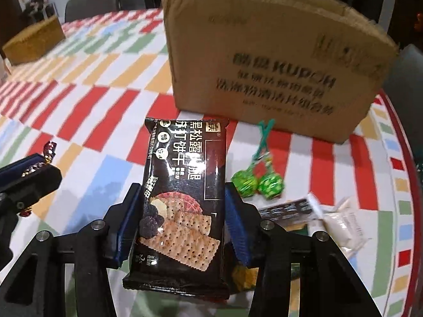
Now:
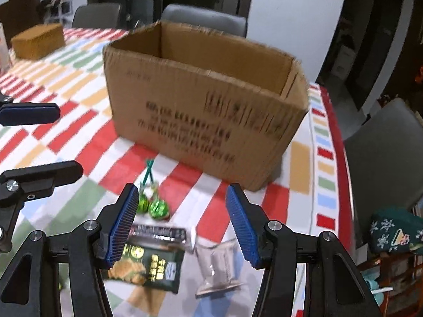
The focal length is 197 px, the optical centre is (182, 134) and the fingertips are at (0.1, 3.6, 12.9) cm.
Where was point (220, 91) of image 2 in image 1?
[333, 31]
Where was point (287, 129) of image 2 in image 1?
[384, 69]
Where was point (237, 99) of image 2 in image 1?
[348, 40]
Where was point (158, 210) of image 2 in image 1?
[275, 186]
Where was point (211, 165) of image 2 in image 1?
[306, 122]
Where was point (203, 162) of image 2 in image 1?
[296, 120]
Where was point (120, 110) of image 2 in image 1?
[188, 75]
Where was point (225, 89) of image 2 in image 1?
[338, 29]
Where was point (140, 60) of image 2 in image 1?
out of view
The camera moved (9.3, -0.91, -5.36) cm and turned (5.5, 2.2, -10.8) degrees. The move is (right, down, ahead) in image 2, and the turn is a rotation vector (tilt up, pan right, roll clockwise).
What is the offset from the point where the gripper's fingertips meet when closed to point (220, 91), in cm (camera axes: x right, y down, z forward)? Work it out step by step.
In image 1: (333, 31)
Lens distortion: too large to triangulate
Estimated depth: about 17.0 cm
Right of the camera: about 3.4 cm
Down from the camera: about -3.8 cm
From the fingertips = (right, down, depth) - fingertips = (3.4, -3.8, 17.0) - (0.1, 3.6, 12.9) = (3.3, -7.4, 4.1) cm
Between the fingers? no
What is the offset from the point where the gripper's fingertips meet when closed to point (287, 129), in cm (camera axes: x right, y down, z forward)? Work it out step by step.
In image 1: (384, 69)
Lens distortion: too large to triangulate
Estimated depth: about 16.2 cm
Right of the camera: about 9.6 cm
Down from the camera: about -0.5 cm
From the fingertips = (right, down, depth) - fingertips = (9.6, -0.5, 16.2) - (0.1, 3.6, 12.9) = (9.5, -4.1, 3.3) cm
Between the fingers? no
